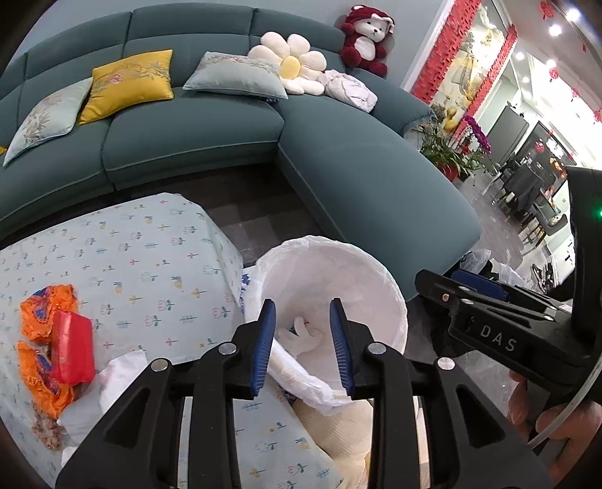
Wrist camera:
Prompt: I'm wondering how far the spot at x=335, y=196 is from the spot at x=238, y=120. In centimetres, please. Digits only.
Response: 46.2

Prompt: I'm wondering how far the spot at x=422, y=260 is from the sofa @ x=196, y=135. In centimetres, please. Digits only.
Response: 81.1

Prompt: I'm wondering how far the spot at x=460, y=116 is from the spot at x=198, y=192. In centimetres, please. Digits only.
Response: 266.3

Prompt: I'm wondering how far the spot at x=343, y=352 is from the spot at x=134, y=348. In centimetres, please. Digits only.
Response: 28.1

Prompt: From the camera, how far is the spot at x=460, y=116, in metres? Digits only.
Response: 1.826

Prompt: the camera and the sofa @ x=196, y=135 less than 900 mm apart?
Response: yes

